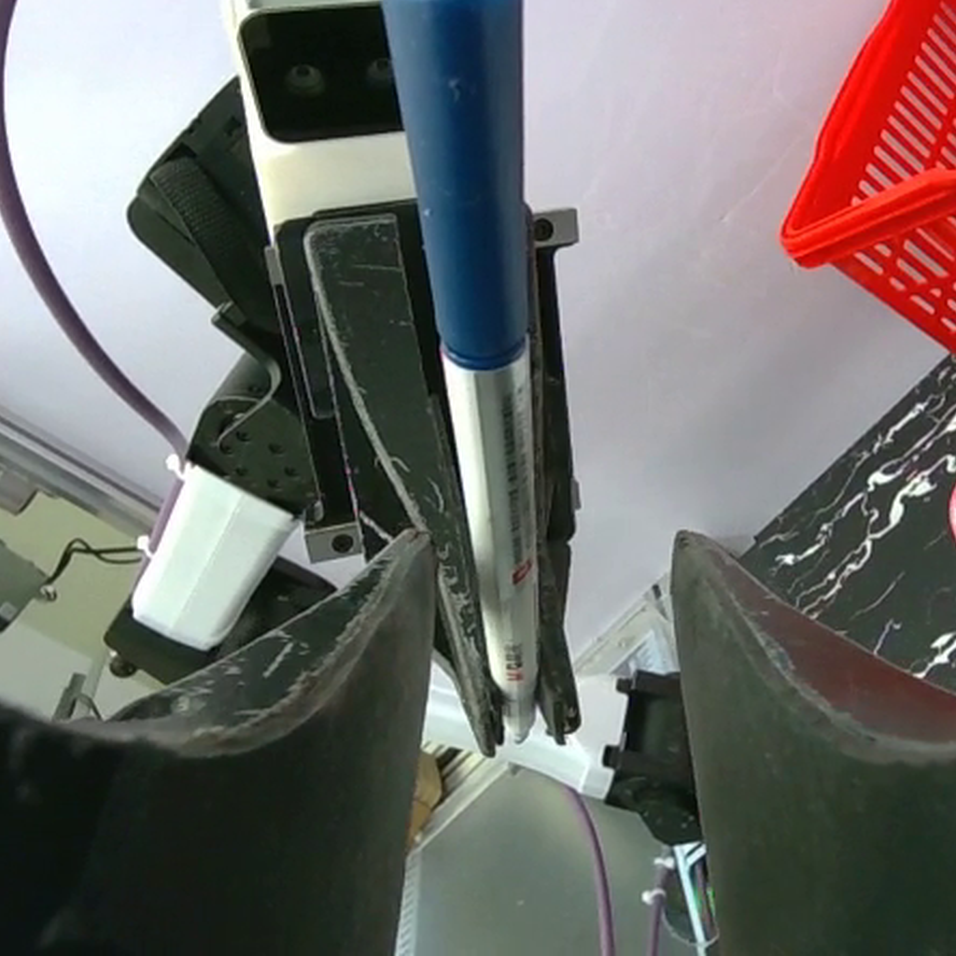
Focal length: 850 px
Horizontally, the marker at pixel (457, 24) is offset from the gripper to the left.
Moving straight along its axis, the tool tip reaches the level of the marker at pixel (457, 24) after 1.5 cm.
